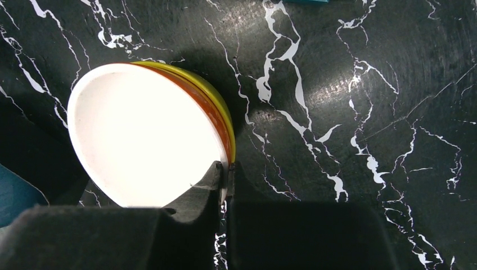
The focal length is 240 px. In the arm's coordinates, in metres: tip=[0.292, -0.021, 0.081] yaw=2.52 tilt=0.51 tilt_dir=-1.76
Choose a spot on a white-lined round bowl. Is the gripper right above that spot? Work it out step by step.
White-lined round bowl: pixel (148, 145)
Spot straight below the gripper: (247, 125)
Error right in the image ≈ -0.045 m
Error up in the image ≈ 0.013 m (measured in the arm's xy plane; from this camera angle, the point appears below the landing spot)
Image right, in the arm's axes = (cos(yaw), sin(yaw)) = (cos(2.52), sin(2.52)) = (-0.813, 0.582)
Image up, in the arm's axes = (-sin(yaw), cos(yaw)) = (-0.582, -0.813)
Move = error right · image right + error up · image up = -0.045 · (-0.813, 0.582) + 0.013 · (-0.582, -0.813) = (0.029, -0.037) m
Target = tip + move = (0.292, -0.021) + (0.029, -0.037) = (0.321, -0.058) m
Length of the move = √(0.029² + (-0.037)²) = 0.047 m
Lined up (within 0.02 m)? 0.047 ≥ 0.02, so no
